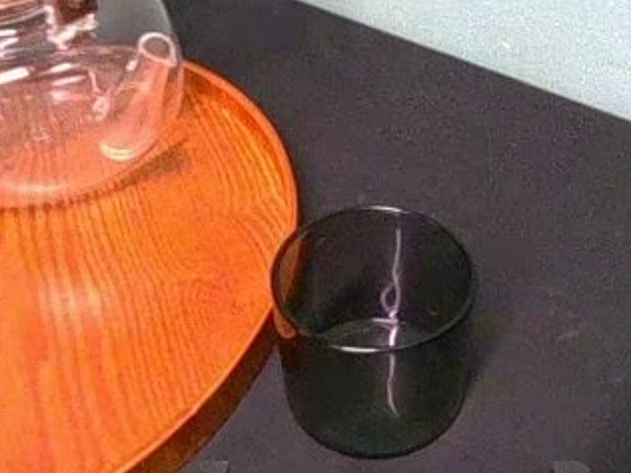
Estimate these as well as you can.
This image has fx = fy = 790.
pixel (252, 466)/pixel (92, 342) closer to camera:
pixel (252, 466)
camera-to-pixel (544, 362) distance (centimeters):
28.6
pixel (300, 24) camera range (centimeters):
49.6
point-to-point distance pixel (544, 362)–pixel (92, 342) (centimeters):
17.0
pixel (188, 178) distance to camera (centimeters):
37.6
